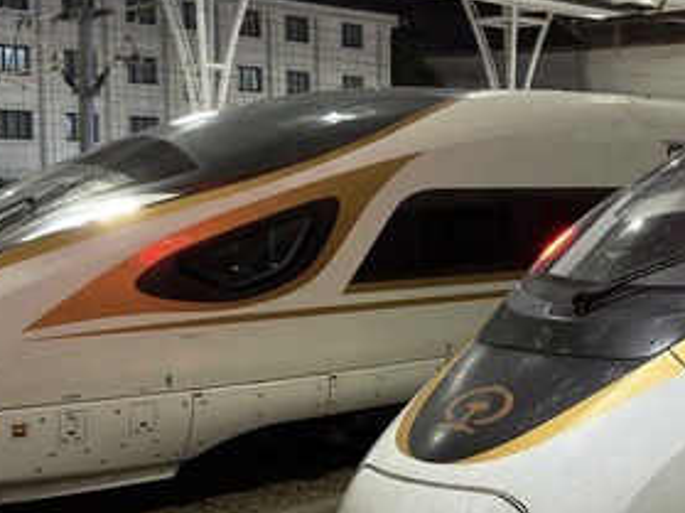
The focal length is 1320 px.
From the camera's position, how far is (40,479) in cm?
802

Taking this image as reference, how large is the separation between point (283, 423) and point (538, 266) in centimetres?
357

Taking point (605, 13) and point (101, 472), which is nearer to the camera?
point (101, 472)

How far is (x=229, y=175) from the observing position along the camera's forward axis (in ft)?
28.0

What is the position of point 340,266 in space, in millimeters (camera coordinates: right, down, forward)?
(-5, 68, 8903)

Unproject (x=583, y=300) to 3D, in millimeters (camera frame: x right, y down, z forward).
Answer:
(971, 178, 5269)

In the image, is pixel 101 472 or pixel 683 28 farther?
pixel 683 28

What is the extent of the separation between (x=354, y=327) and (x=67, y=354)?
6.68 feet

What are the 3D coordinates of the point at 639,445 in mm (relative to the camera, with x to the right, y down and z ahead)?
(1004, 640, 4380)

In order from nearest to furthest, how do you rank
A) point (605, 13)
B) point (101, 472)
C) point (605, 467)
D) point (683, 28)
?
1. point (605, 467)
2. point (101, 472)
3. point (605, 13)
4. point (683, 28)

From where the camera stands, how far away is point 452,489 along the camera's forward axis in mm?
4368

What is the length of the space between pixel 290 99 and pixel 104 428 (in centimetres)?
277

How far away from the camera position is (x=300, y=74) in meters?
48.1

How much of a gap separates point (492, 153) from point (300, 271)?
6.27 ft

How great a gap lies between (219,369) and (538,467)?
438 centimetres

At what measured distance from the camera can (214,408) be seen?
27.9 ft

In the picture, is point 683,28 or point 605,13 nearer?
point 605,13

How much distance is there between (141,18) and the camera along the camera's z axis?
45351mm

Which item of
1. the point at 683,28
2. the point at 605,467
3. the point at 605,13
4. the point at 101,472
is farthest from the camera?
the point at 683,28

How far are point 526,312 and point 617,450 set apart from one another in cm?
116

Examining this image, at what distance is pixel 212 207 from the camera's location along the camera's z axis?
8401 mm

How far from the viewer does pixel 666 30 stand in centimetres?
4654

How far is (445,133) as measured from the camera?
945 centimetres
